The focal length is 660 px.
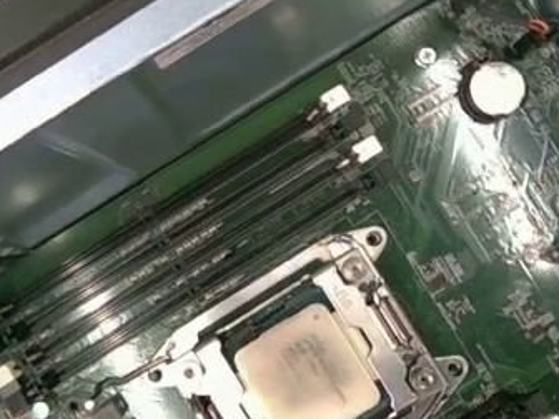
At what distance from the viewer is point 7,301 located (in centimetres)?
23.4

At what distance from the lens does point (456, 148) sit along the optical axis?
0.806 ft

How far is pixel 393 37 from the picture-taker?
245 mm

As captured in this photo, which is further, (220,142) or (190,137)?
(220,142)

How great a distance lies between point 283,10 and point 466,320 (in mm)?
143

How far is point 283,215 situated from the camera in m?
0.241

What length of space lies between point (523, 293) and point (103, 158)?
0.158 meters

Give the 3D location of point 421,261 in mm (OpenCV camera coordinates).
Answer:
(52, 19, 244)

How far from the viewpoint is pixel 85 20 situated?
0.093 meters

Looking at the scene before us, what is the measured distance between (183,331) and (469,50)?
147 mm

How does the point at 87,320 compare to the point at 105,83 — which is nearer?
the point at 105,83

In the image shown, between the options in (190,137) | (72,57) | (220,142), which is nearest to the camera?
(72,57)

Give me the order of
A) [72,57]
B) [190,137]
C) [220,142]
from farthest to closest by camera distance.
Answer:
[220,142] > [190,137] > [72,57]

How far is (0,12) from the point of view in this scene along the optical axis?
92 mm

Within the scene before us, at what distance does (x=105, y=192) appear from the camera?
0.752 feet

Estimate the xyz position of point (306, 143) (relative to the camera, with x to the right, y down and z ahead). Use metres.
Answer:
(0.010, -0.024, 0.240)

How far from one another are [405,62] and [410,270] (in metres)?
0.076

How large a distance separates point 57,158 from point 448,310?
0.151 m

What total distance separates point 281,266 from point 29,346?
0.312 ft

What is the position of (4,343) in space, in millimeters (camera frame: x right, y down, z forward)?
(-95, 46, 223)

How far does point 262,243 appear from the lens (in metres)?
0.240

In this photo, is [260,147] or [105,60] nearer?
[105,60]

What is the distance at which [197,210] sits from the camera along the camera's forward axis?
0.239 meters
